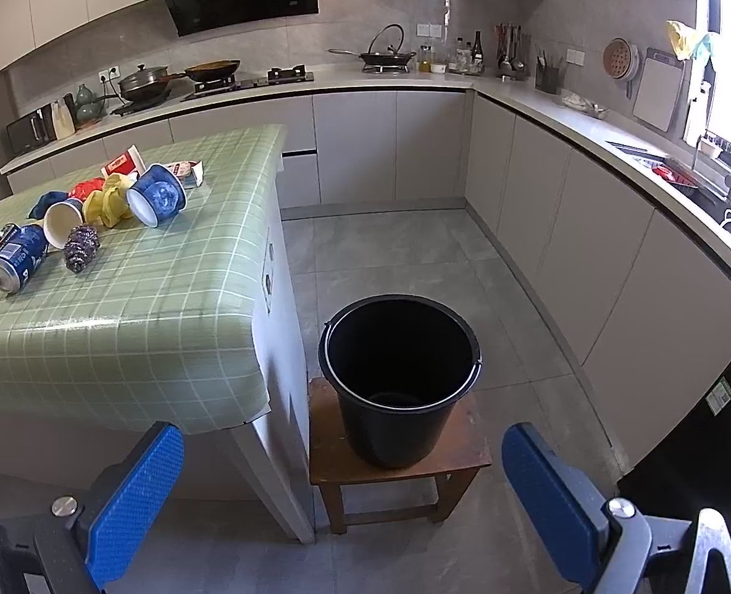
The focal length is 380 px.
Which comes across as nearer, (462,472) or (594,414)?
(462,472)

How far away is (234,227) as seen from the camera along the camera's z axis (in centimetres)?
44.4

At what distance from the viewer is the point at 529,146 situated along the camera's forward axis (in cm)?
139.1

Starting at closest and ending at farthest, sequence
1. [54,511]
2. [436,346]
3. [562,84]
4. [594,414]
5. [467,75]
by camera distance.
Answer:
[54,511] → [436,346] → [594,414] → [562,84] → [467,75]

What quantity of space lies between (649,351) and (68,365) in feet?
4.21

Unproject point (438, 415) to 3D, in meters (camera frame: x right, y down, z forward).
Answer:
(0.104, 0.166, 0.513)

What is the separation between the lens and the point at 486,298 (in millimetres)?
1656

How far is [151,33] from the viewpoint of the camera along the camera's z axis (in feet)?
5.54

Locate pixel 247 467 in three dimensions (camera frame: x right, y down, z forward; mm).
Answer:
(-185, 270, 541)

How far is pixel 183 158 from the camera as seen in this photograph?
2.268ft

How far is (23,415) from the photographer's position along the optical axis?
1.122 feet

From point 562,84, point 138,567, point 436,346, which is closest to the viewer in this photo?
point 436,346

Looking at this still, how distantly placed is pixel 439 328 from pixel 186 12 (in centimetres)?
232.3

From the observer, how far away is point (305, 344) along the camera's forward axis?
1.45 meters

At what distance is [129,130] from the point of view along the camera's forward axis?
64.30 inches

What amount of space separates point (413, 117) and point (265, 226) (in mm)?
1650

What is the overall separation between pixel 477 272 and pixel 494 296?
0.591 ft

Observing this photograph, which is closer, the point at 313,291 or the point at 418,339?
the point at 418,339

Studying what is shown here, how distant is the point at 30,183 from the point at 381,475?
2.61 m

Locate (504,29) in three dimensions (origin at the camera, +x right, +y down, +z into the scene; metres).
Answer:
(0.918, -1.716, 1.878)

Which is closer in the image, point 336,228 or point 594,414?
point 594,414

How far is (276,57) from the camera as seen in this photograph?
1.98m

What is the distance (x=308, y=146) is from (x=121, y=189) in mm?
1584
